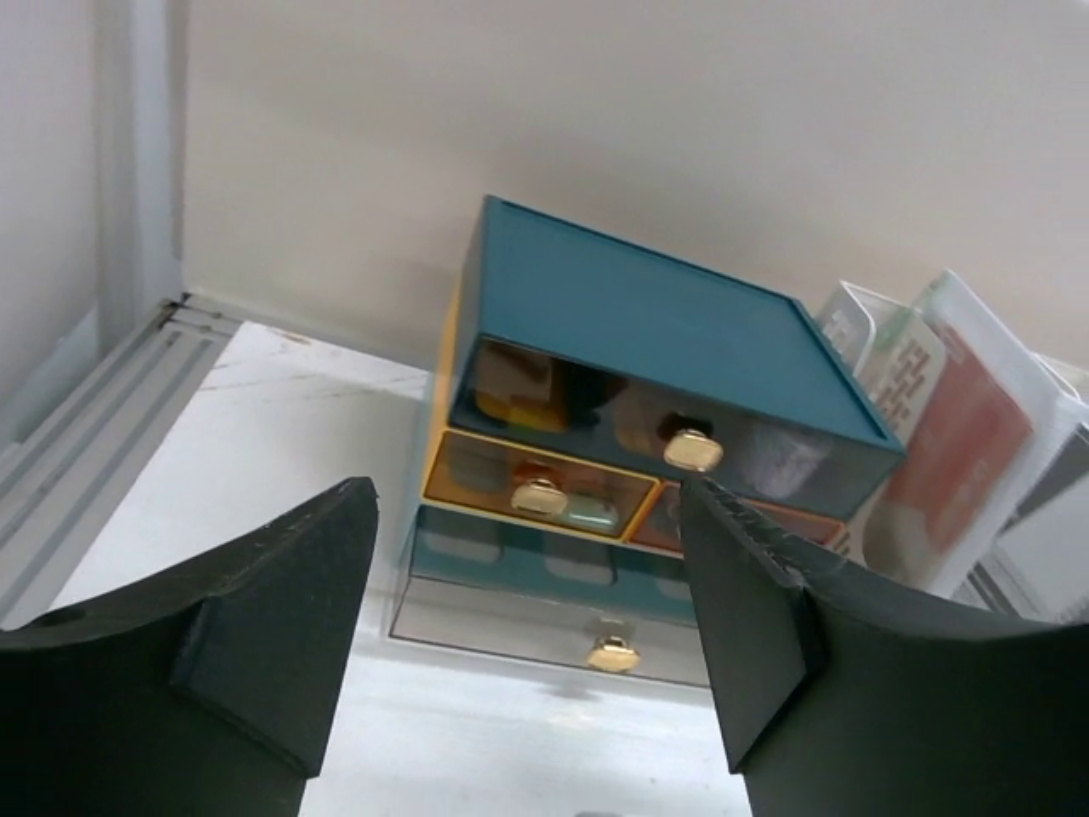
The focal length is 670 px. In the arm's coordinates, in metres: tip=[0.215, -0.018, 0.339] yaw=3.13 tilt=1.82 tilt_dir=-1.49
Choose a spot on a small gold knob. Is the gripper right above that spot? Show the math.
Small gold knob: at (538, 497)
Going straight down, the gripper lands: below the image
Error right in the image ≈ 0.073 m
Error up in the image ≈ 0.240 m
Image right, in the arm's axes = (cos(yaw), sin(yaw)) = (cos(3.13), sin(3.13)) = (-1.000, 0.012)
Image up, in the arm's axes = (-sin(yaw), cos(yaw)) = (-0.012, -1.000)
Move = error right · image right + error up · image up = 0.073 · (-1.000, 0.012) + 0.240 · (-0.012, -1.000) = (-0.076, -0.239) m
Target = tip + move = (0.215, -0.018) + (-0.076, -0.239) = (0.139, -0.257) m
Length of the move = √((-0.076)² + (-0.239)²) = 0.251 m
Lined up (within 0.02 m)? 0.251 ≥ 0.02, so no
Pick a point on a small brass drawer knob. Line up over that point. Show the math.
Small brass drawer knob: at (610, 656)
Going straight down, the gripper lands: below the image
Error right in the image ≈ 0.157 m
Error up in the image ≈ 0.181 m
Image right, in the arm's axes = (cos(yaw), sin(yaw)) = (cos(3.13), sin(3.13)) = (-1.000, 0.012)
Image up, in the arm's axes = (-sin(yaw), cos(yaw)) = (-0.012, -1.000)
Move = error right · image right + error up · image up = 0.157 · (-1.000, 0.012) + 0.181 · (-0.012, -1.000) = (-0.159, -0.179) m
Target = tip + move = (0.215, -0.018) + (-0.159, -0.179) = (0.056, -0.197) m
Length of the move = √((-0.159)² + (-0.179)²) = 0.239 m
Lined up before the move (within 0.02 m)? 0.239 ≥ 0.02, so no
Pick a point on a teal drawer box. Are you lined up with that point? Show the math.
Teal drawer box: at (603, 349)
Going straight down, the gripper lands: below the image
Error right in the image ≈ 0.080 m
Error up in the image ≈ 0.273 m
Image right, in the arm's axes = (cos(yaw), sin(yaw)) = (cos(3.13), sin(3.13)) = (-1.000, 0.012)
Image up, in the arm's axes = (-sin(yaw), cos(yaw)) = (-0.012, -1.000)
Move = error right · image right + error up · image up = 0.080 · (-1.000, 0.012) + 0.273 · (-0.012, -1.000) = (-0.083, -0.272) m
Target = tip + move = (0.215, -0.018) + (-0.083, -0.272) = (0.132, -0.290) m
Length of the move = √((-0.083)² + (-0.272)²) = 0.284 m
Lined up (within 0.02 m)? 0.284 ≥ 0.02, so no
